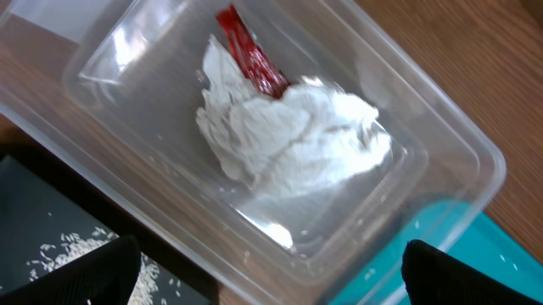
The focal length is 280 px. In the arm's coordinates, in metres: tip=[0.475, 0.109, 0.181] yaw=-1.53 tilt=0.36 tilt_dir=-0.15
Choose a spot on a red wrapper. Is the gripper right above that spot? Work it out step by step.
Red wrapper: at (260, 71)
Spot straight below the gripper: (259, 177)
Offset right in the picture: about 0.002 m
Offset up in the picture: about 0.086 m
Picture right, in the arm's axes = (cos(yaw), sin(yaw)) = (cos(-1.53), sin(-1.53)) = (0.041, -0.999)
Picture up, in the arm's axes = (-sin(yaw), cos(yaw)) = (0.999, 0.041)
Move = offset right * picture right + offset up * picture up = 0.002 * (0.041, -0.999) + 0.086 * (0.999, 0.041) = (0.086, 0.002) m
New position = tip + move = (0.475, 0.109) + (0.086, 0.002) = (0.561, 0.111) m
Distance to move = sqrt(0.086^2 + 0.002^2) = 0.086 m
Lined up (within 0.02 m)? 0.086 >= 0.02, so no
